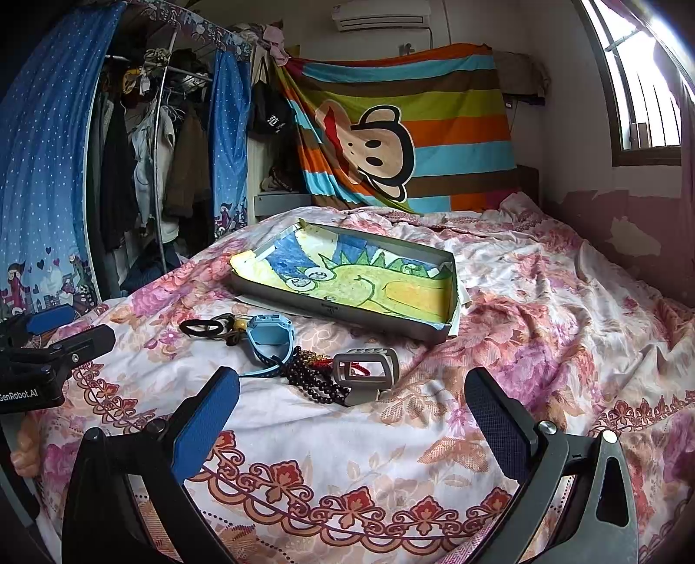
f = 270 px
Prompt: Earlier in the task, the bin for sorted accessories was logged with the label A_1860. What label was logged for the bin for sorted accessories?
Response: The bin for sorted accessories was logged with the label A_1860.

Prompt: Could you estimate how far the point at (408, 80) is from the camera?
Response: 1.34 metres

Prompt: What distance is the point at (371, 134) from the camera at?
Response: 1.53 metres

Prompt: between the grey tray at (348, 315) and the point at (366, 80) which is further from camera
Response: the point at (366, 80)

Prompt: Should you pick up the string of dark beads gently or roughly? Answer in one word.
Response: Gently

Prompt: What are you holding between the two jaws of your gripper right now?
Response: Nothing, the gripper is empty.

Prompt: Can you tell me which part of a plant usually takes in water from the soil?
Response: The roots usually take in water from the soil.

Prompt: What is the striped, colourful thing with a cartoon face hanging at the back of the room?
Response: It is a striped cloth with a cartoon monkey on it.

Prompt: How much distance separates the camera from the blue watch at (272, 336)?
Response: 0.30 metres

